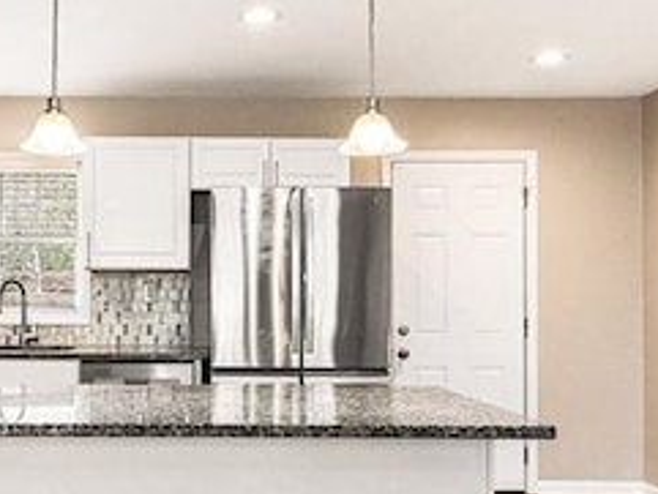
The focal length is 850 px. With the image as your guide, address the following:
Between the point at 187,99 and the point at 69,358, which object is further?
the point at 187,99

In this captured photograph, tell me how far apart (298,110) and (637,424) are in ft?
9.23

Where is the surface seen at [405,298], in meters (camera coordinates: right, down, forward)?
(0.44, 0.33, 5.30)

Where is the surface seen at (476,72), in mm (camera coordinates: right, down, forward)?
(766, -935, 4911)

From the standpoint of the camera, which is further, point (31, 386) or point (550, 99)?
point (550, 99)

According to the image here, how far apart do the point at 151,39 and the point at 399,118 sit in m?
1.85

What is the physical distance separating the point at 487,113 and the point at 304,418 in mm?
3753

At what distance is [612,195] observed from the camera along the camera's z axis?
5573mm

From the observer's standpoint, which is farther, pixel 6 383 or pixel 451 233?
pixel 451 233

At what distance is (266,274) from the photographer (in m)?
4.54

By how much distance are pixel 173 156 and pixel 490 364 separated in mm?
2290

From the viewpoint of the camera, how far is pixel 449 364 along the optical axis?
17.4 ft

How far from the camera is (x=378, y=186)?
4.82 metres

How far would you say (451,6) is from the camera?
12.6ft

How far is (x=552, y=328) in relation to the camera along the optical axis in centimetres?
545

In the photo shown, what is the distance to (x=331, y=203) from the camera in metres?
4.62

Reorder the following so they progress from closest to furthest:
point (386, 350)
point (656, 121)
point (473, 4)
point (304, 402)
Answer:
1. point (304, 402)
2. point (473, 4)
3. point (386, 350)
4. point (656, 121)

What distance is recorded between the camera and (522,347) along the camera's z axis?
5.41 m

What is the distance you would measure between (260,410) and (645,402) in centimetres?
391

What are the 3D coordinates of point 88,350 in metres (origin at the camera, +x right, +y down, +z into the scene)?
(-1.35, 0.58, 4.59)

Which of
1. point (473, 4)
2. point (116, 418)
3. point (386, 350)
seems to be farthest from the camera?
point (386, 350)

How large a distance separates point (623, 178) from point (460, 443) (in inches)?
146

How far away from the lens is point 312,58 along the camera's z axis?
4.50 meters
